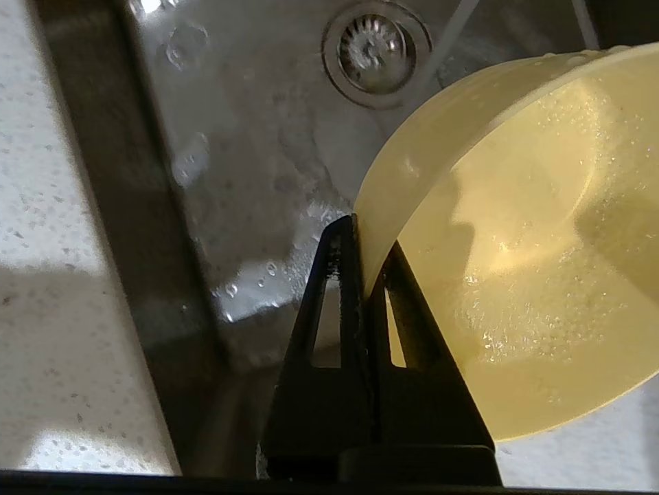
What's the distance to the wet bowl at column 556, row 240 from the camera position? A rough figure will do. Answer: 0.17 m
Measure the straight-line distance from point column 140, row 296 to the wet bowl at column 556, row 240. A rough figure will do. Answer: 0.21 m
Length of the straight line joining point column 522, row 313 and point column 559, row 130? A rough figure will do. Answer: 0.07 m
